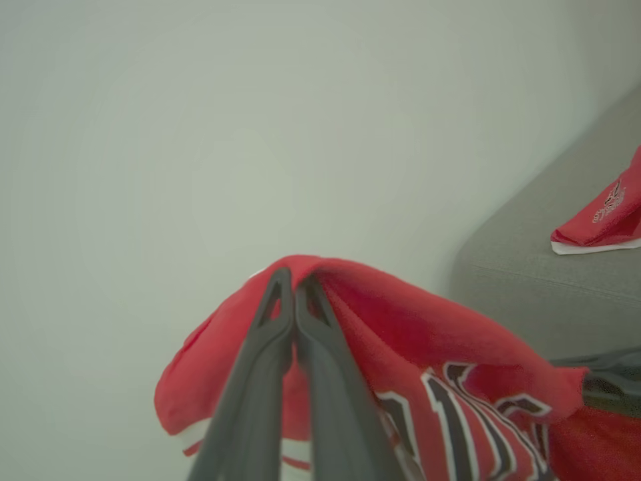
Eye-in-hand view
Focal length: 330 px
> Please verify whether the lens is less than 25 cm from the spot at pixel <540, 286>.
nope
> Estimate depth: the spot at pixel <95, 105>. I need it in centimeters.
38.5 cm
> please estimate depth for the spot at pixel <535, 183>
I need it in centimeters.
68.5 cm
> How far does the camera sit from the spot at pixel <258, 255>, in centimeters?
53.2 cm
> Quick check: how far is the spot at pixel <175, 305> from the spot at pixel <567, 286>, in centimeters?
55.8 cm
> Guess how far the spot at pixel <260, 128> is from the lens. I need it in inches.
19.2 in
